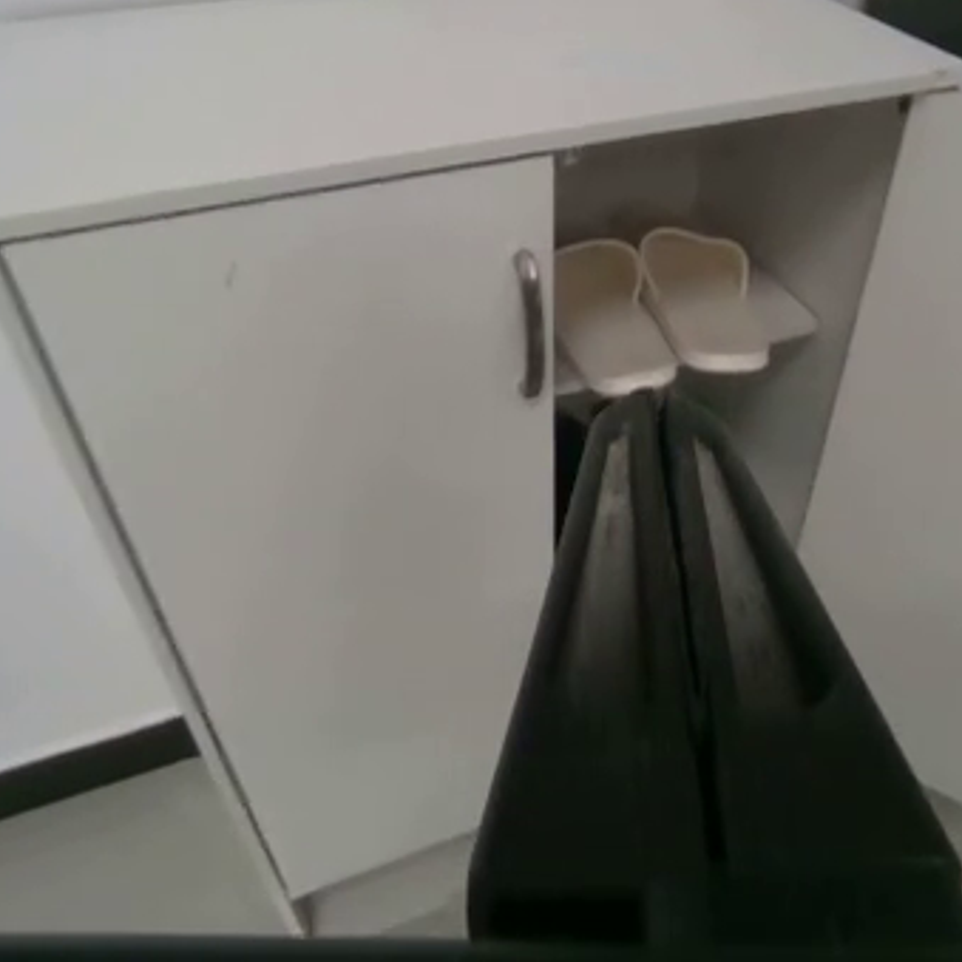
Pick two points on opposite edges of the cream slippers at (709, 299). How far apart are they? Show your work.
Real size ≈ 7.3 cm
Opposite edges: (652, 308), (748, 294)
Size in pixels = √((748 − 652)² + (308 − 294)²) = 97 px
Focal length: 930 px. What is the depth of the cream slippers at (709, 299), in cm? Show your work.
Depth = focal length × real size ÷ size in pixels = 930 × 7.3 ÷ 97 = 70.0 cm
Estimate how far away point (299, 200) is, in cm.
39.1
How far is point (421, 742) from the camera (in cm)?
68.3
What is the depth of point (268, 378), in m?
0.43
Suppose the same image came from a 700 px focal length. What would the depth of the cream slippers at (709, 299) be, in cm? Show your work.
Depth = focal length × real size ÷ size in pixels = 700 × 7.3 ÷ 97 = 52.7 cm
